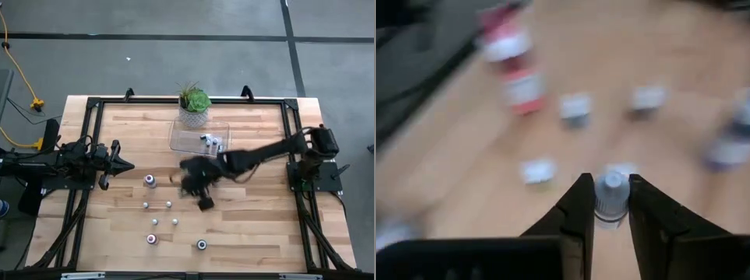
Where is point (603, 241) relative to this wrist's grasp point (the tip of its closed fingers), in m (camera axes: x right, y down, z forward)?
(0.014, 0.070, 0.111)

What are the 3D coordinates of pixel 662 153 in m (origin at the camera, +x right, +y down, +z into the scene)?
(0.103, 0.014, 0.254)

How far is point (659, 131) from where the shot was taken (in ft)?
0.877

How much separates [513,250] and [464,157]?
256mm

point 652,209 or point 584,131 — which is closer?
point 652,209

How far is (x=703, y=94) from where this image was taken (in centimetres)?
28.6

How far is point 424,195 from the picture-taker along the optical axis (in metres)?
0.257

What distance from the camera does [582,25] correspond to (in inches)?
14.35

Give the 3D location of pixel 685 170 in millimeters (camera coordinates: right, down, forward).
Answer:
(122, 31, 242)

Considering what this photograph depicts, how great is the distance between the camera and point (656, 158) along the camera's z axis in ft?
0.826

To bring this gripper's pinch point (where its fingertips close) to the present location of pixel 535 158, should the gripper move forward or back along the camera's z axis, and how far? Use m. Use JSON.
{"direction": "forward", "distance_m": 0.158}

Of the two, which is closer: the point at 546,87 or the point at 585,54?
the point at 546,87

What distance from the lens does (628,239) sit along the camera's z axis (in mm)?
217

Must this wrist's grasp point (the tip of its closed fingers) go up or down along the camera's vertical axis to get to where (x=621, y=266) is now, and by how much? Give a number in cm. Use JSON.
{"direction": "down", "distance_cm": 8.8}

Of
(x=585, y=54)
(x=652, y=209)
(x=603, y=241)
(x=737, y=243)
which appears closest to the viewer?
(x=737, y=243)

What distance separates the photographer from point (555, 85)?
312 mm

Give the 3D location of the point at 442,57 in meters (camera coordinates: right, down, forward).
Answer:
(-0.160, -0.111, 0.354)

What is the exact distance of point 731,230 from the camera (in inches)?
8.29

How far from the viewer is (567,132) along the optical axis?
27.7 cm

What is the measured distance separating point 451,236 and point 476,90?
169 mm

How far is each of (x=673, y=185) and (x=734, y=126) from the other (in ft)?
0.262

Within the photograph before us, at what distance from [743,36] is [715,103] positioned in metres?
0.136

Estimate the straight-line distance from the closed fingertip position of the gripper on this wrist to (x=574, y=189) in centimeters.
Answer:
2.6

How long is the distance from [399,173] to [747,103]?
1.053 ft

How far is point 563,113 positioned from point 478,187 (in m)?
0.119

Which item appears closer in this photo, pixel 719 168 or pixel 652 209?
pixel 652 209

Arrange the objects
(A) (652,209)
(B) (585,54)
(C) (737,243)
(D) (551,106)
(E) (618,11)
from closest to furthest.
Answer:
(C) (737,243)
(A) (652,209)
(D) (551,106)
(B) (585,54)
(E) (618,11)
